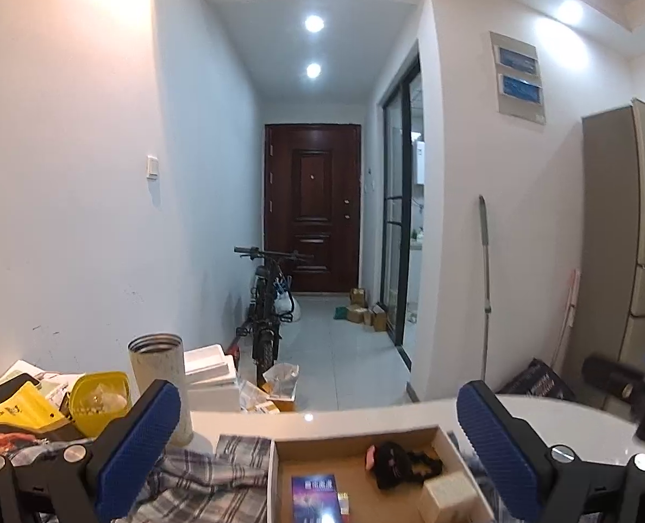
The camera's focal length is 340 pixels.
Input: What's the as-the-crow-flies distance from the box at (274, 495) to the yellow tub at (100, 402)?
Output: 0.31 m
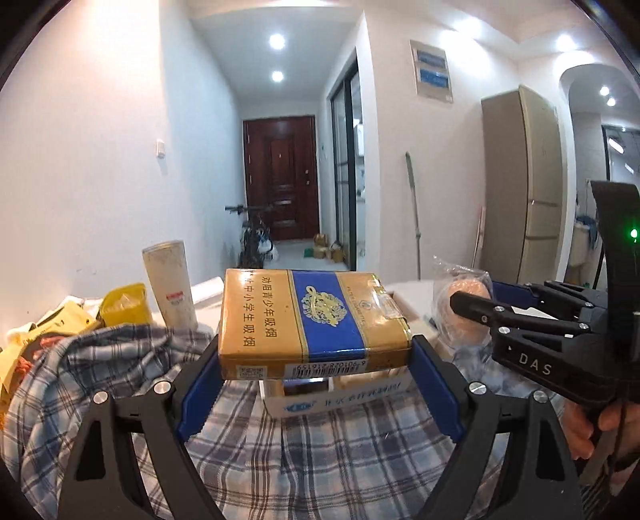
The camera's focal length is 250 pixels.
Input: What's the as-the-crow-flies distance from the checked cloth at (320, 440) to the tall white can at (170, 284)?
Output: 0.33 m
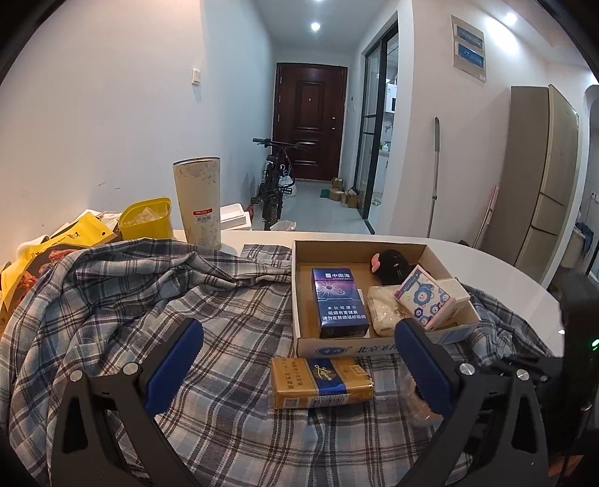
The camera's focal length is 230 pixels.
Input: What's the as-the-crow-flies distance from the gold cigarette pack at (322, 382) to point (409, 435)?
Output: 0.11 m
